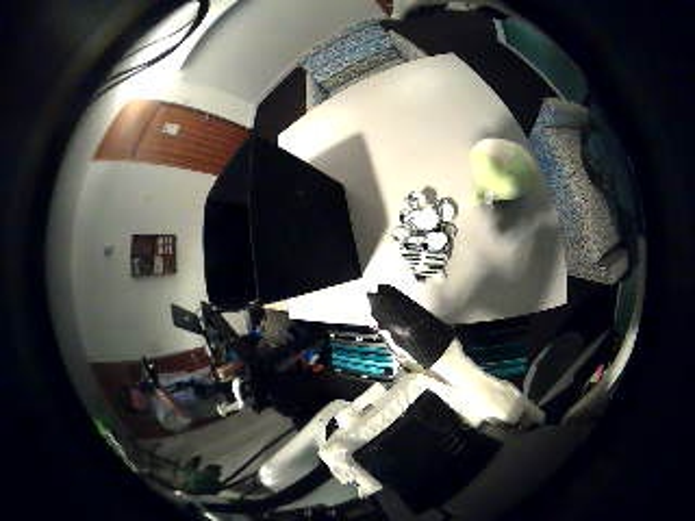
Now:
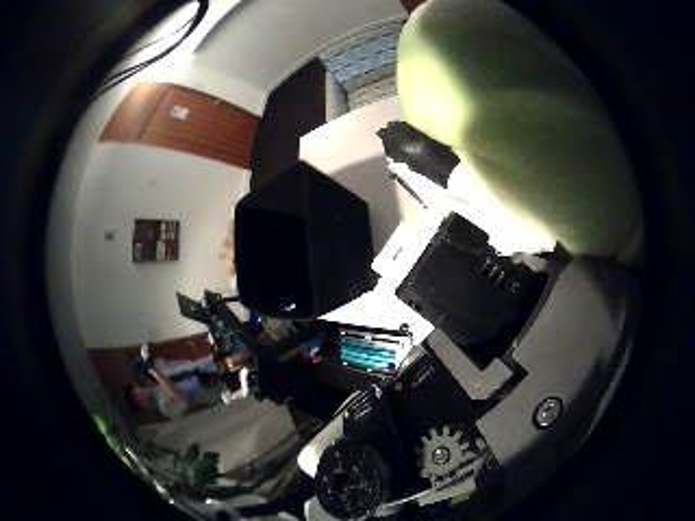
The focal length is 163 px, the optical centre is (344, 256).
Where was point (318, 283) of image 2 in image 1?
[260, 260]
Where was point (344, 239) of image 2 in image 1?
[306, 217]
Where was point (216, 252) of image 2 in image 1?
hidden
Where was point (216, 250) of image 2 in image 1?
hidden
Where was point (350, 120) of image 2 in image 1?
[323, 110]
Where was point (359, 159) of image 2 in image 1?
[333, 144]
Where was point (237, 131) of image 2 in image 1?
[229, 144]
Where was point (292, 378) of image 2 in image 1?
[292, 389]
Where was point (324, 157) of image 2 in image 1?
[300, 149]
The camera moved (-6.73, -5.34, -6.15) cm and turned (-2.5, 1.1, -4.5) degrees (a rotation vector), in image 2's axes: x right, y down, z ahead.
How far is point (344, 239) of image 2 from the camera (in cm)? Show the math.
Match in image 1: (306, 217)
Lens distortion: small
With the camera's turn undone = (306, 217) rotated by (2.5, -1.1, 4.5) degrees = (306, 206)
Disparity in x = 306 - 344 = -38 px
Pixels from centre = 306 - 344 = -38 px
Depth = (focal length * move right - pixels from centre * move ahead) / disparity = (163 * (-6.73) - (-38) * (-6.15)) / (-38) = (-1096.99 - 233.7) / (-38) = -1330.69 / (-38) = 35.0 cm
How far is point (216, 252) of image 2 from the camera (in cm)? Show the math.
Match in image 1: hidden, so can't triangulate
Depth by eye ≈ 207.7 cm
